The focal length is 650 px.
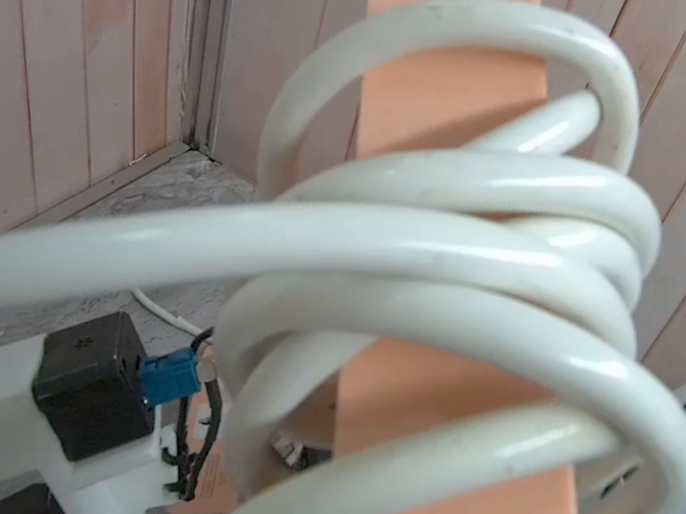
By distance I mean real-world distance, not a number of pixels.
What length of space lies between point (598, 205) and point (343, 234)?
36mm

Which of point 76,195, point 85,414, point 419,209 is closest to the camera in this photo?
point 419,209

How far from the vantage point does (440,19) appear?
90 mm

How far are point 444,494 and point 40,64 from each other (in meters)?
0.68

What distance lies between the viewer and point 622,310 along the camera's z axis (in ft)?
0.26

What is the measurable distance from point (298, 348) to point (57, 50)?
668 mm

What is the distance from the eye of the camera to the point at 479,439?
0.07m

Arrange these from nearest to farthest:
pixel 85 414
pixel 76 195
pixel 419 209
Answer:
1. pixel 419 209
2. pixel 85 414
3. pixel 76 195

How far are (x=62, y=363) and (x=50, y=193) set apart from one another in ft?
1.91

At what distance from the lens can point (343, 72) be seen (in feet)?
0.31

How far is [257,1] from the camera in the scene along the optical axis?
783 mm

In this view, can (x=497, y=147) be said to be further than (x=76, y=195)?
No

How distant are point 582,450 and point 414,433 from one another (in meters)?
0.02

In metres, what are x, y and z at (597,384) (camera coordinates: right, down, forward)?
(0.030, 0.014, 0.072)

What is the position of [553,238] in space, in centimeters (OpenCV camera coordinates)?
(2.8, -0.2, 8.1)

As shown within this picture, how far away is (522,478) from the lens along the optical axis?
0.07 m

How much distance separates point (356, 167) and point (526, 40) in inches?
1.31

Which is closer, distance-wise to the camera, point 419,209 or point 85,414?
point 419,209

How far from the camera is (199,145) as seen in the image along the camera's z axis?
0.88 metres

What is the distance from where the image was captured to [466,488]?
73mm

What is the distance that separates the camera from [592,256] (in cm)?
8.3

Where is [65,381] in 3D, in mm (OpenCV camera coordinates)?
(-75, 32, 200)
